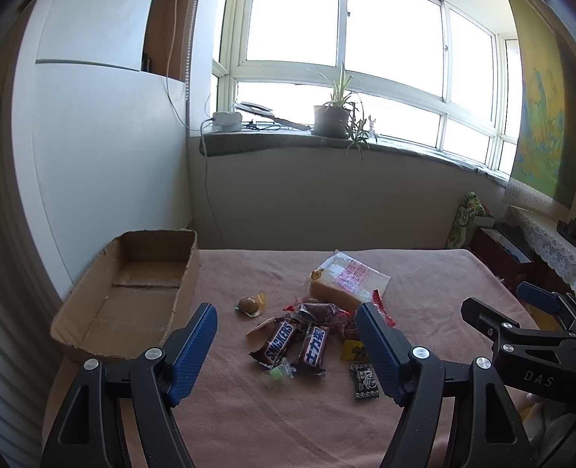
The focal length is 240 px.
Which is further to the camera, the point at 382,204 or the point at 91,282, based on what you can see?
the point at 382,204

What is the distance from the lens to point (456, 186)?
85.7cm

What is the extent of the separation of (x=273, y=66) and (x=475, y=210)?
4.549ft

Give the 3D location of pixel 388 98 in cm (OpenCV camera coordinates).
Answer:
(69.8, -95.9, 134.3)

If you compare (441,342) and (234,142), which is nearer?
(441,342)

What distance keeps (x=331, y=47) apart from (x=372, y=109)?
52.0 centimetres

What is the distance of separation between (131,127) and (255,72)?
1152 millimetres

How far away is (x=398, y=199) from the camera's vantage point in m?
0.869

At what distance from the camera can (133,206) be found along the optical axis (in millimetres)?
438

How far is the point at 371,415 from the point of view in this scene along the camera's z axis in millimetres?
181

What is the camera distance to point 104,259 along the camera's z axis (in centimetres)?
30.8

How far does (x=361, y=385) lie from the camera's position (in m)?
0.210

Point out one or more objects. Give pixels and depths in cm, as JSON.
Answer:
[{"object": "pink cloth-covered table", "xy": [445, 296], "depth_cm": 35.0}, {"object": "round brown sweet", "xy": [249, 304], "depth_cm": 31.4}, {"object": "small black sachet", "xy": [364, 380], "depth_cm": 21.4}, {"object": "empty cardboard box", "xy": [127, 292], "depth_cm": 31.0}]

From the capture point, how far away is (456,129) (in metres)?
1.438

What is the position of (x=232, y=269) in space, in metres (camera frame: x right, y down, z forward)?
(-0.097, 0.061, 0.397)

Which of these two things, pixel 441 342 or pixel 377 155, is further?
pixel 377 155

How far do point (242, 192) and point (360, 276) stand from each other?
579mm

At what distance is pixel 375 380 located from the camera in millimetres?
222
